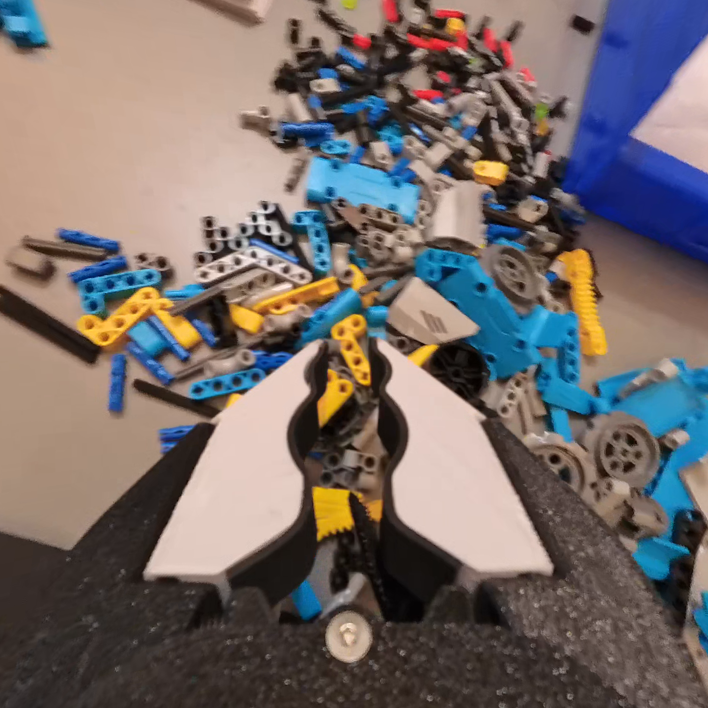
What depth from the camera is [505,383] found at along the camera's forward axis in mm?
200

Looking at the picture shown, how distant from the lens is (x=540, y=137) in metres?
0.24

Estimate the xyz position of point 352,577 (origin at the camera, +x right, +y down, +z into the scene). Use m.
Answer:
(0.000, 0.095, 0.159)

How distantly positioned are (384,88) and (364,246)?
0.11 meters

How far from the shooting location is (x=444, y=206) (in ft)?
0.65

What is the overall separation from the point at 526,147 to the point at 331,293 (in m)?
0.15

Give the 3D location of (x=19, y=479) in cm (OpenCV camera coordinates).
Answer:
(-13.0, 5.0, 15.1)

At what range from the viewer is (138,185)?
0.633ft

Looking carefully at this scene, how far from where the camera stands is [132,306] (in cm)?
17.1

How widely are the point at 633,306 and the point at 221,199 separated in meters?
0.23

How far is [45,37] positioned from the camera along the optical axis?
0.20 m

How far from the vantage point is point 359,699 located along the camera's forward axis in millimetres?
43

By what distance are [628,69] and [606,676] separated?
0.26m

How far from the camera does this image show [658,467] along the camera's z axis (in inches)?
7.18

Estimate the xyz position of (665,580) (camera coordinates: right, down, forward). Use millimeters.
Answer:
(148, 108, 179)

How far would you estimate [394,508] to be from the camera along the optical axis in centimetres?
7.1
